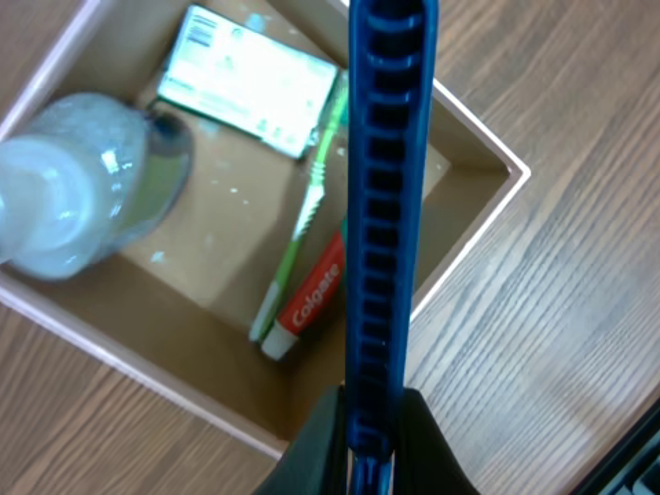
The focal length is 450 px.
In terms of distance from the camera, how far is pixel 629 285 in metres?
0.329

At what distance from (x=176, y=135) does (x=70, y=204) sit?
0.333ft

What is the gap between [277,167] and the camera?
291 mm

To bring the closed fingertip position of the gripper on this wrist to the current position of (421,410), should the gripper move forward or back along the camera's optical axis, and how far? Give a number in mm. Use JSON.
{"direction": "back", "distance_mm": 17}

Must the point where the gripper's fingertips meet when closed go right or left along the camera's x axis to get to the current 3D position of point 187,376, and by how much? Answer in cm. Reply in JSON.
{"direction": "left", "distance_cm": 7.7}

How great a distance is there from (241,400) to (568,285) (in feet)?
0.819

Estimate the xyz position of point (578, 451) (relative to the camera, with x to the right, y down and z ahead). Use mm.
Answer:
(211, 174, 360)

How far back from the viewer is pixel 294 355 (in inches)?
12.32

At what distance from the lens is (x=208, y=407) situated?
0.217 metres

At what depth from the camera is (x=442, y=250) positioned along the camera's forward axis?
220mm

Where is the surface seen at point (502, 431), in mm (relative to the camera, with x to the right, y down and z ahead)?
(140, 149, 350)

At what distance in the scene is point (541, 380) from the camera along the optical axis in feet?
1.124

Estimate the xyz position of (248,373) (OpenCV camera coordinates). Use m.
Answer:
(-0.048, 0.075, 0.271)

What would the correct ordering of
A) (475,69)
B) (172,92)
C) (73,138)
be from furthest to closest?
(475,69)
(172,92)
(73,138)

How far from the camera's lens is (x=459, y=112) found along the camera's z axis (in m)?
0.195

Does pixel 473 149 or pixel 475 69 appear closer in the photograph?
pixel 473 149

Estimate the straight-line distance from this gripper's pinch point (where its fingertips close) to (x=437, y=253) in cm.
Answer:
13.8

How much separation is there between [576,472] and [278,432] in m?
0.289

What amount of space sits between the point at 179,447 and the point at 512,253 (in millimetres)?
281

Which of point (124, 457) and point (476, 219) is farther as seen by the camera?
point (124, 457)

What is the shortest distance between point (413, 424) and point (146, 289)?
9.50 inches

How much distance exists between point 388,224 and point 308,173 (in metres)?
0.227

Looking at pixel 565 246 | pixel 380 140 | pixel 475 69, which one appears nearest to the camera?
pixel 380 140

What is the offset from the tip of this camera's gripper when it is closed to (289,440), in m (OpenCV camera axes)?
(-0.027, 0.066, 0.138)

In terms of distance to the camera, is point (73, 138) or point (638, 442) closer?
point (73, 138)

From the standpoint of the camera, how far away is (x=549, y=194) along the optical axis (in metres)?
0.308

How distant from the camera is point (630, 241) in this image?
0.321 meters
